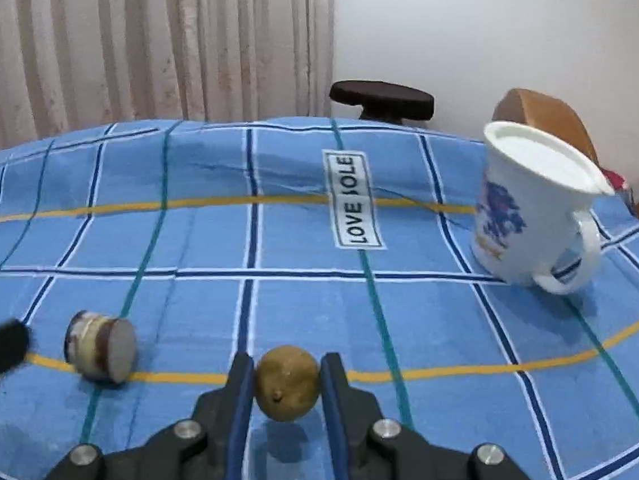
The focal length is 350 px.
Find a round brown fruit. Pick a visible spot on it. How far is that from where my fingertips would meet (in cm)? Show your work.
Where the fingertips would meet: pixel (286, 372), depth ≈ 12.9 cm
Round brown fruit: pixel (286, 383), depth ≈ 11.6 cm
Ahead = object depth − fingertip depth = 11.6 − 12.9 = -1.3 cm
Right of the fingertips ≈ 0.0 cm
Down from the fingertips ≈ 0.0 cm
Straight-line distance = √(ahead² + right² + down²) = √((-1.3)² + 0.0² + 0.0²) = 1.3 cm
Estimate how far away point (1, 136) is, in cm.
74.8
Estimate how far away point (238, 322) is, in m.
0.190
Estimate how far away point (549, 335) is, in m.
0.174
